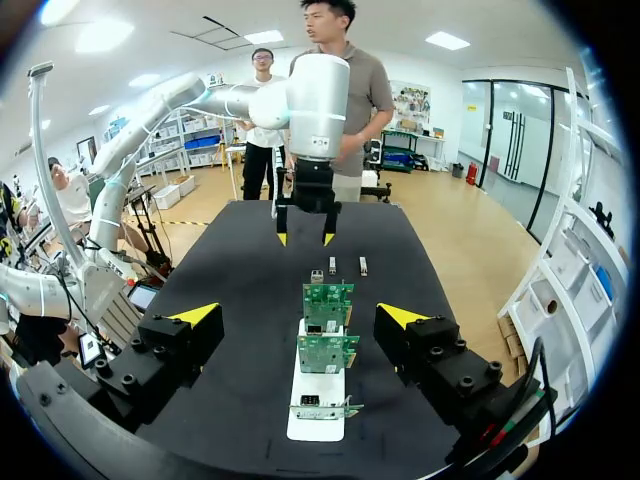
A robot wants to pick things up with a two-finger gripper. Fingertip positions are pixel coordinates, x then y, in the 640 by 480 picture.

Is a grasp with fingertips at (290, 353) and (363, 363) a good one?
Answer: No

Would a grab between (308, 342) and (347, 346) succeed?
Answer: No

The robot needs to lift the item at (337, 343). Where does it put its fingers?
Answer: [[290, 346], [363, 342]]

